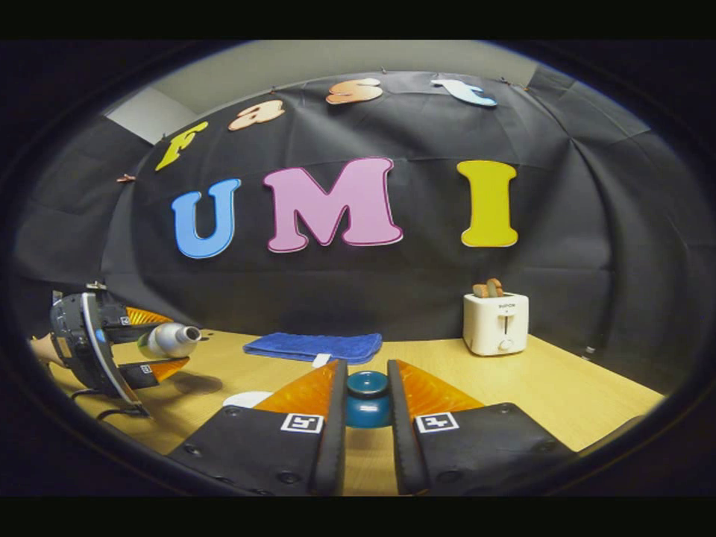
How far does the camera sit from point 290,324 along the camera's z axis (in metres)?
0.64

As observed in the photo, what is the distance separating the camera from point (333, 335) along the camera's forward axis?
0.63 m

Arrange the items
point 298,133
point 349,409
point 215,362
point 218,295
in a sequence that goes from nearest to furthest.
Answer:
point 349,409 < point 215,362 < point 298,133 < point 218,295

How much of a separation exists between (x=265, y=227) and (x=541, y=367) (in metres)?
0.77

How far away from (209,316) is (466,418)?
89.3 centimetres

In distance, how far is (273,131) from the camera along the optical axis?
1.805 ft

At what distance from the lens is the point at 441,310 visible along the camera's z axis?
55.3 cm

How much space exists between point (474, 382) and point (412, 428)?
0.32 meters

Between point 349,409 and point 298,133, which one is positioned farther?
point 298,133

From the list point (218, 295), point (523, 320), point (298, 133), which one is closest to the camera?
point (523, 320)

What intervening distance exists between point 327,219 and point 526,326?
55.6 centimetres

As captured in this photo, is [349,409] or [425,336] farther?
[425,336]

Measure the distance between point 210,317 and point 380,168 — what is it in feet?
2.65

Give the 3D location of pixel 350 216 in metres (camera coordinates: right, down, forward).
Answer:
(-0.020, -0.149, 0.559)

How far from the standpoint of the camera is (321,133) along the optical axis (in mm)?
532

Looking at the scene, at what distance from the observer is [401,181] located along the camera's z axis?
521 millimetres

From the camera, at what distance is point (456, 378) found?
31.6cm

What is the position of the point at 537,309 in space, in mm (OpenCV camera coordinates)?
(508, 116, 469)

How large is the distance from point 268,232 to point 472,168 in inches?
23.32

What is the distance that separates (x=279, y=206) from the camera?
58.3cm

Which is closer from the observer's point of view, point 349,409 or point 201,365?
point 349,409

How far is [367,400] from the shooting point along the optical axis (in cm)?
10.4

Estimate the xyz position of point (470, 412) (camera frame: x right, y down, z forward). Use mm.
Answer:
(43, 61, 60)
